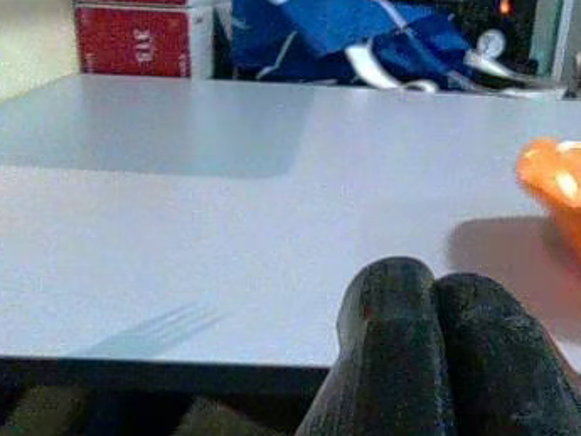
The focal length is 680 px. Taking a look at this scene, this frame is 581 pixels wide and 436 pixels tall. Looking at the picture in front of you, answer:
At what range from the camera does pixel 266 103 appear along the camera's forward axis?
32.43 inches

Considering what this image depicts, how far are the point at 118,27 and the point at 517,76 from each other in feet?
1.94

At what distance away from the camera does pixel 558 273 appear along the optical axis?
1.245 feet

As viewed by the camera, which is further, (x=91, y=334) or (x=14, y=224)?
(x=14, y=224)

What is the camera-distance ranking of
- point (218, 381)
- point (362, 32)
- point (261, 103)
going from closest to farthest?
point (218, 381) < point (261, 103) < point (362, 32)

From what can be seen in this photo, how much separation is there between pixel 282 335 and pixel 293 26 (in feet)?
2.60

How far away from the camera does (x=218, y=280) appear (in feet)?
1.22

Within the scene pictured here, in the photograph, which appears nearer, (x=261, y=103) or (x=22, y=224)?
(x=22, y=224)

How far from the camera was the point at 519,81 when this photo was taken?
1043mm

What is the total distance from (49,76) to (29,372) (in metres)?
0.66

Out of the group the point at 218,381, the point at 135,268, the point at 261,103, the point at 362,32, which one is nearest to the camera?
the point at 218,381

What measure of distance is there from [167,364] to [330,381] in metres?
0.25

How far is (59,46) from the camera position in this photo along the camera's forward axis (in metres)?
0.92

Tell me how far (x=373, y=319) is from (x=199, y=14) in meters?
0.99

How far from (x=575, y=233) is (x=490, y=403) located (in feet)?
1.08

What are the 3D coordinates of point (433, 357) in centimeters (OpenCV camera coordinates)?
(1.4, 1.4, 6.7)

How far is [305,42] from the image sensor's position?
40.62 inches

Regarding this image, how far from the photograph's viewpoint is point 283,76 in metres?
1.06

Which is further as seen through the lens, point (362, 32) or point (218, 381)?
point (362, 32)

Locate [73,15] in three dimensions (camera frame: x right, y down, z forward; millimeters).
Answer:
(-285, -267, 971)

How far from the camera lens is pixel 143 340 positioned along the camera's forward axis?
31.9 centimetres

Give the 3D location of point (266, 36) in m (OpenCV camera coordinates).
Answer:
(-0.032, -0.271, 1.056)

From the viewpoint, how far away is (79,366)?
31.0cm
